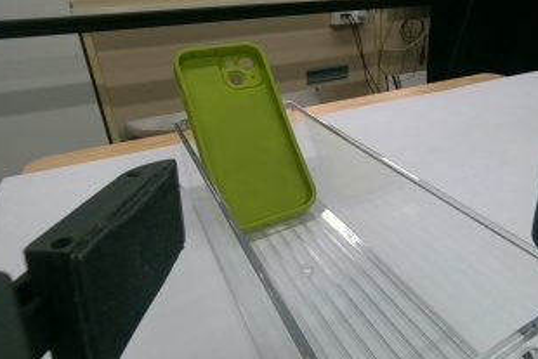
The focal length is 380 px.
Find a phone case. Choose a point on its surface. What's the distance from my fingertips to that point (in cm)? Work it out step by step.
Where the fingertips would meet: pixel (348, 175), depth ≈ 11.4 cm
Phone case: pixel (250, 155), depth ≈ 29.5 cm
Forward = object depth − fingertip depth = 29.5 − 11.4 = 18.1 cm
Right of the fingertips ≈ -6.1 cm
Down from the fingertips ≈ -0.4 cm
Total distance = √(forward² + right² + down²) = √(18.1² + (-6.1)² + (-0.4)²) = 19.1 cm
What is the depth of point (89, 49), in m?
1.24
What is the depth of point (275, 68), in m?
1.58
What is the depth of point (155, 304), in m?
0.22
